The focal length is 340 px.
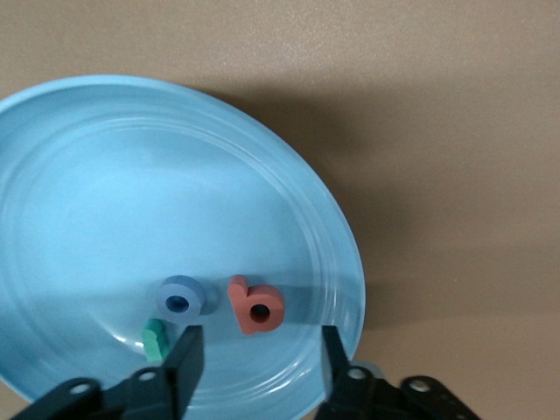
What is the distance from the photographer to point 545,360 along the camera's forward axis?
0.616 ft

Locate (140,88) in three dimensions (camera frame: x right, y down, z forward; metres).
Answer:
(-0.052, -0.045, 0.122)

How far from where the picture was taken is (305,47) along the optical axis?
13.7 cm

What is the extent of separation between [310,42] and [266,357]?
0.513 ft

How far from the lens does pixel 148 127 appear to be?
144 millimetres

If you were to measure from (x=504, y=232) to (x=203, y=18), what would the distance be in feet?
0.54

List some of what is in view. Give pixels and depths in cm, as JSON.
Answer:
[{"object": "blue plate", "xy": [79, 174], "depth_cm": 15.6}]

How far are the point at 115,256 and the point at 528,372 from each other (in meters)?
0.24

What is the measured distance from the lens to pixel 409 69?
0.14m

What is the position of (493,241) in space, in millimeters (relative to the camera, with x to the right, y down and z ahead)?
(102, 14, 164)

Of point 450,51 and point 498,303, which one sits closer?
point 450,51

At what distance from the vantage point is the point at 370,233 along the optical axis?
0.17 m

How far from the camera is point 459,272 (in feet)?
0.56

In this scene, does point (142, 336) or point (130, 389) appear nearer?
point (130, 389)

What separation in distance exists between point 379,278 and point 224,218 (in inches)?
3.31

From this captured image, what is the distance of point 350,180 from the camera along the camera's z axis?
0.16 metres

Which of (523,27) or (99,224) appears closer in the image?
(523,27)

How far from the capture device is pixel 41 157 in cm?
15.1
